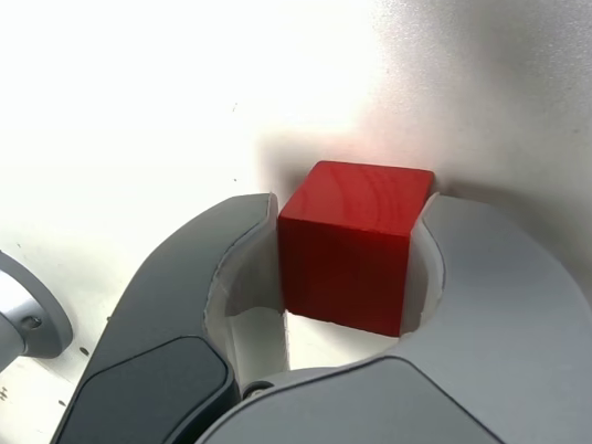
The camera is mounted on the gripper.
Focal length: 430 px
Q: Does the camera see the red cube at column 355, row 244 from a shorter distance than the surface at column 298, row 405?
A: No
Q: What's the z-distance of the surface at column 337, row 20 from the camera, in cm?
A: Approx. 13.2 centimetres
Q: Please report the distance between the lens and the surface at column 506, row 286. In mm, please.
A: Approx. 76 millimetres
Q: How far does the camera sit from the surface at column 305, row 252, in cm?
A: Approx. 12.1 centimetres
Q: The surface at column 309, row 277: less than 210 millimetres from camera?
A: Yes
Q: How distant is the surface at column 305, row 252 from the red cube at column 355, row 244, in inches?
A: Approx. 0.6 inches
